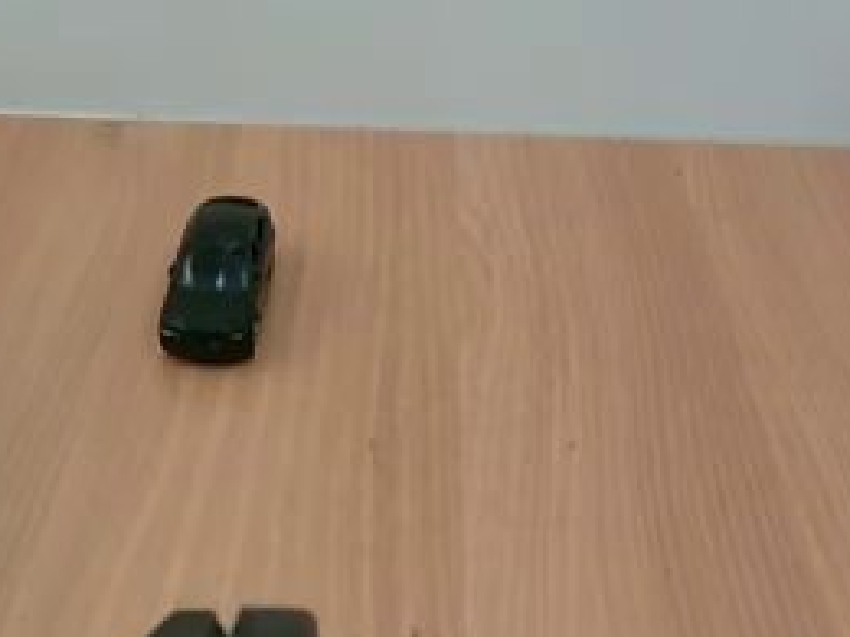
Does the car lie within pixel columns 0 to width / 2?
yes
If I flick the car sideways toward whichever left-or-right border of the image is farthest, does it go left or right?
right
